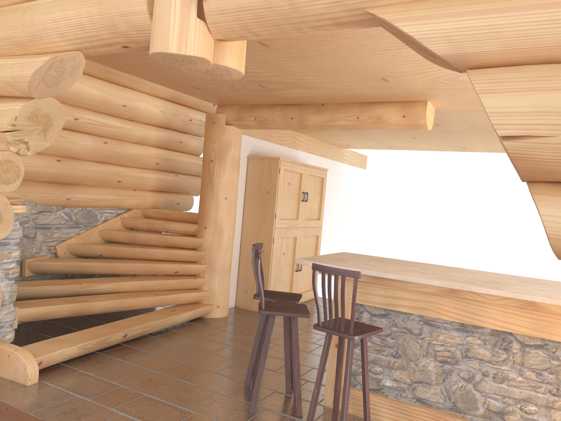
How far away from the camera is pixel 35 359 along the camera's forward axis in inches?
167

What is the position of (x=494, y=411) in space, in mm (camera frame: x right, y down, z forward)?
(1613, 1510, 3654)

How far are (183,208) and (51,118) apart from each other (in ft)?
13.7

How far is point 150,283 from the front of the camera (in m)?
6.34

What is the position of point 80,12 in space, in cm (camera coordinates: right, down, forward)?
(-141, -140, 343)

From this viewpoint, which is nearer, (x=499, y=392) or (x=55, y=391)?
(x=499, y=392)

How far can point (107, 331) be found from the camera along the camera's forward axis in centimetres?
521

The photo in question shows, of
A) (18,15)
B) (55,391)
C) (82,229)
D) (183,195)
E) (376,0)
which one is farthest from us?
(183,195)

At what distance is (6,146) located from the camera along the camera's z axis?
409 centimetres

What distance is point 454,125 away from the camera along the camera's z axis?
694cm

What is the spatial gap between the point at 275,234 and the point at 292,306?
3.29 meters

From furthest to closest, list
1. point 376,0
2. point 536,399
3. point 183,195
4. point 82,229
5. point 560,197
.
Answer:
point 183,195 > point 82,229 > point 536,399 > point 376,0 > point 560,197

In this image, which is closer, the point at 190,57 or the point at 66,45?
the point at 190,57

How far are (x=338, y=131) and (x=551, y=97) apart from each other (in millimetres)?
6589

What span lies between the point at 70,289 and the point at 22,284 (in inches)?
20.2

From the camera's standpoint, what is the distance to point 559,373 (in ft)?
11.3

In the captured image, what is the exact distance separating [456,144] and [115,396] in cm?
715

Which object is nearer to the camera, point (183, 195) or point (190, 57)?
point (190, 57)

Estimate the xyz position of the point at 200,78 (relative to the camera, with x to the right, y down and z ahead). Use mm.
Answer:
(-898, -1474, 5436)

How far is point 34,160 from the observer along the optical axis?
19.2 ft

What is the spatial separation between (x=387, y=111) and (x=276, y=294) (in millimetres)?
2588

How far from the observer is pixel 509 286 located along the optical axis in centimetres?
370

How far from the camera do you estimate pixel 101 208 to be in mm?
6913
